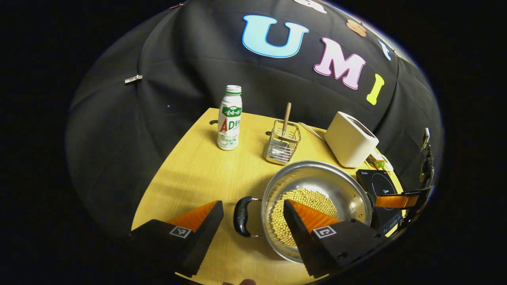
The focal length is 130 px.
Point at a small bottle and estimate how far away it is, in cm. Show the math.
Pixel: (229, 113)
Edges: (218, 116), (240, 118)
Span in the image = sqrt((240 - 218)^2 + (118 - 116)^2) = 22 px
Real span: about 5.3 cm
Distance = focal length * real span / span in the image = 130 * 5.3 / 22 = 31.3 cm
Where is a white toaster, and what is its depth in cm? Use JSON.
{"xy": [351, 139], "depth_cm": 37.3}
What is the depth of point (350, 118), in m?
0.446
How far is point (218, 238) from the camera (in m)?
0.163
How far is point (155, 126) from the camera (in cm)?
53.9
